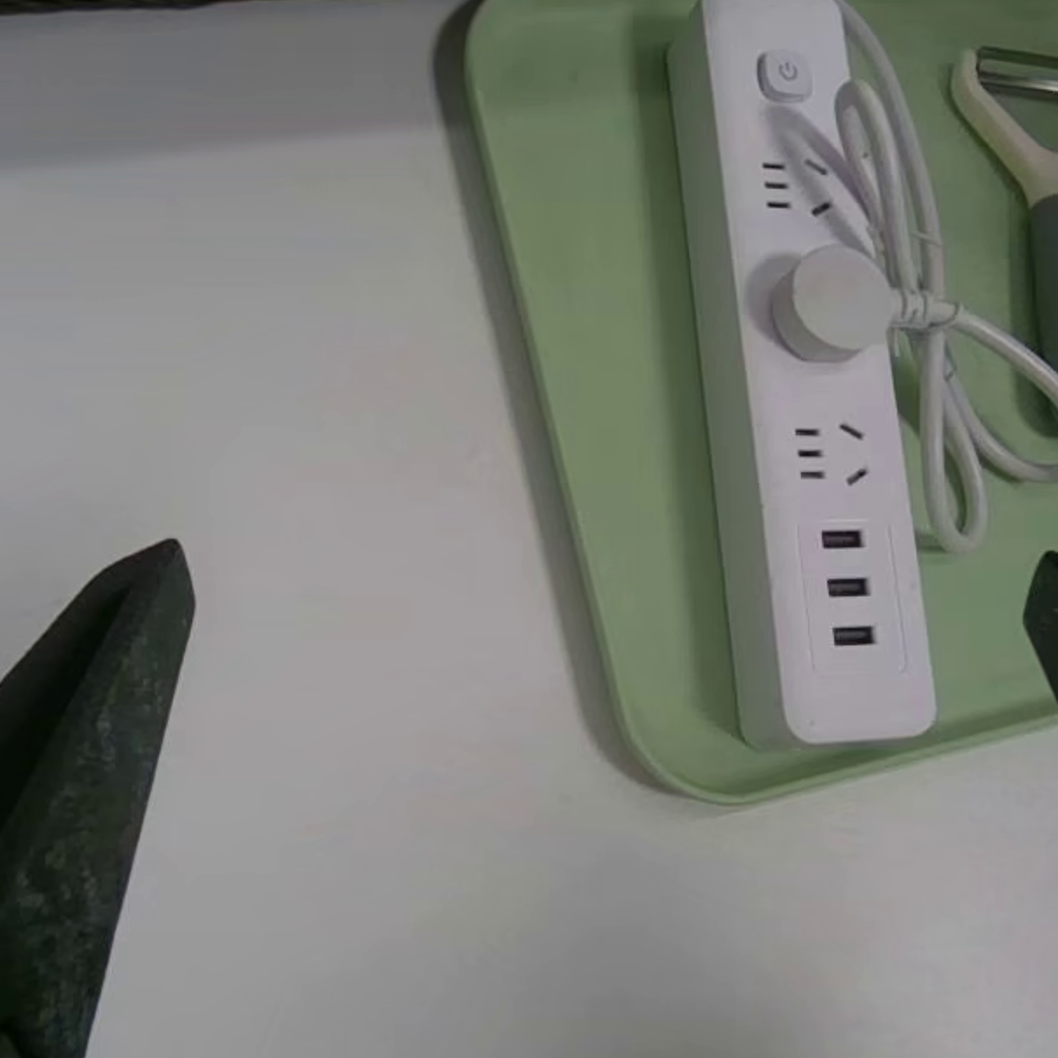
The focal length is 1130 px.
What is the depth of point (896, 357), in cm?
36.4
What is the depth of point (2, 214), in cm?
31.5
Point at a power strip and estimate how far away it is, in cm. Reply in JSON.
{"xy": [805, 427], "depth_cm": 32.4}
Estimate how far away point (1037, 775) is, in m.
0.360
